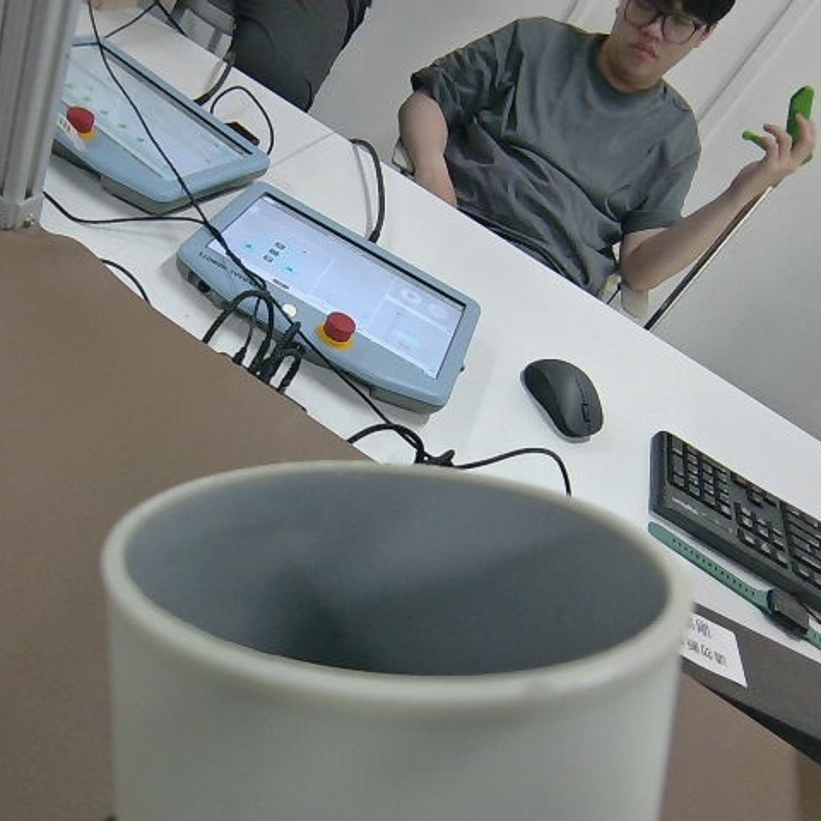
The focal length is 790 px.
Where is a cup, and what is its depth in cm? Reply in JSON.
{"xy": [351, 640], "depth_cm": 16.1}
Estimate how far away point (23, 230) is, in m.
0.559
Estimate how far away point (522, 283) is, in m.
1.056
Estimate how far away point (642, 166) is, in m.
1.517
